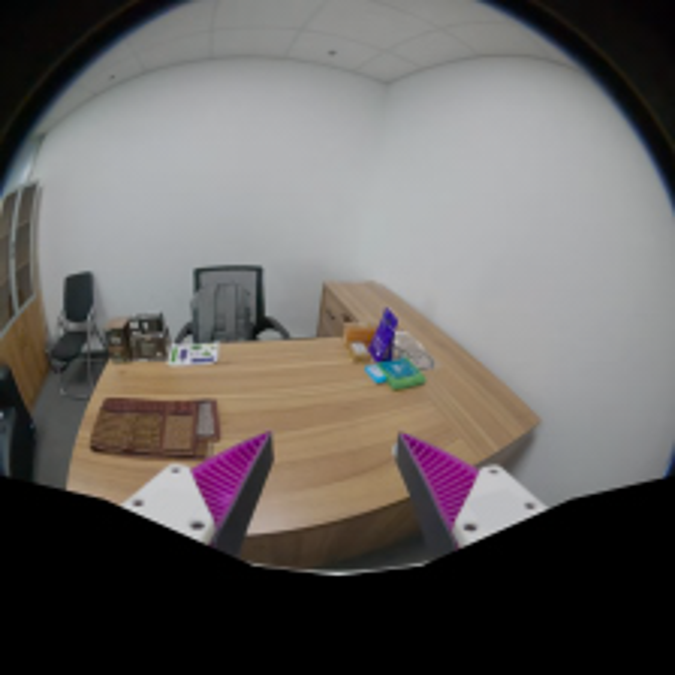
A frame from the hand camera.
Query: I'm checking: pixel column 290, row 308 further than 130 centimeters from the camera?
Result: yes
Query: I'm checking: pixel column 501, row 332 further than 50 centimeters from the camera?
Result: yes
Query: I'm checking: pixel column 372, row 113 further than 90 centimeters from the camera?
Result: yes
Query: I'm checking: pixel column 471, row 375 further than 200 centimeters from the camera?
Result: no
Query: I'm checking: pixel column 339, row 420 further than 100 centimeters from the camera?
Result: no
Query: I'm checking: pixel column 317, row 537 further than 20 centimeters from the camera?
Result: yes
